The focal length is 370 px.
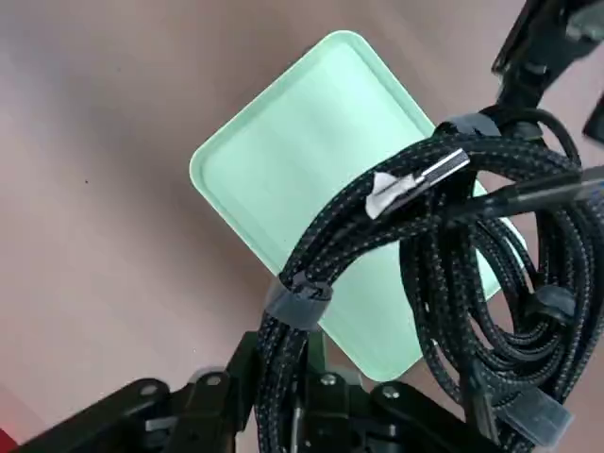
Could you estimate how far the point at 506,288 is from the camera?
163 millimetres

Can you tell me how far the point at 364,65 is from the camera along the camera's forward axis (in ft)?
1.439

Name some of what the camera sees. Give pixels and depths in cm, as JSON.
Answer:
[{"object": "white tag", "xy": [387, 192], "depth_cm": 11.6}, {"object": "grey wrap", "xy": [297, 304], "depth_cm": 12.0}]

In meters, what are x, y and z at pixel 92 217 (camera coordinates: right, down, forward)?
(-0.256, -0.017, 0.440)

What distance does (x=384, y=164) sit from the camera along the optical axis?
0.394ft

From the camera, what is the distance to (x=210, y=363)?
0.463 metres

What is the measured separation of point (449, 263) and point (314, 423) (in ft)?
0.271

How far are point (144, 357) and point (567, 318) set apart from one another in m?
0.454

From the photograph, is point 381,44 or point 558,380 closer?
point 558,380

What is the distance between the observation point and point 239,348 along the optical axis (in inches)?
5.20

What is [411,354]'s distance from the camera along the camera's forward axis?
473 millimetres

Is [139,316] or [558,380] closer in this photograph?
[558,380]

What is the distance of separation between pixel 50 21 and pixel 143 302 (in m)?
0.345

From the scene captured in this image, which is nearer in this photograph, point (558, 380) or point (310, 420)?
point (310, 420)

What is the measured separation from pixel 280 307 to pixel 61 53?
1.539ft

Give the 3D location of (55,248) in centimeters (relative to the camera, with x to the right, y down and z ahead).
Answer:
(-30.2, 2.1, 44.1)

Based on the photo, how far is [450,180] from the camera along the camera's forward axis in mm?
121

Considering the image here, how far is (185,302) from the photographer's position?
0.455m
